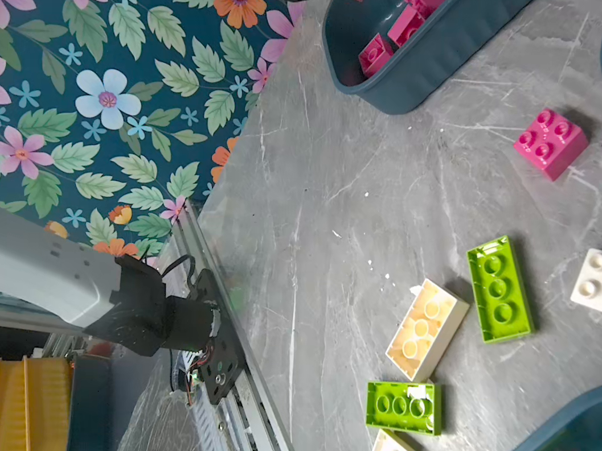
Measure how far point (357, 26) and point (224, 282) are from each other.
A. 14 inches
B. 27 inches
A
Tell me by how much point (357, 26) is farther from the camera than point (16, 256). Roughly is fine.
2 inches
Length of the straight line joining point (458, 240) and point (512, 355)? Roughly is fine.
4 inches
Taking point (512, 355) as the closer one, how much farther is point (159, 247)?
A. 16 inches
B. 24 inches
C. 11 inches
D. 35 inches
B
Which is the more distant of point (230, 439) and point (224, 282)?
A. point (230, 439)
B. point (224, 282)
B
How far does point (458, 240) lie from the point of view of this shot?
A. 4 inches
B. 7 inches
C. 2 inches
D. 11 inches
D
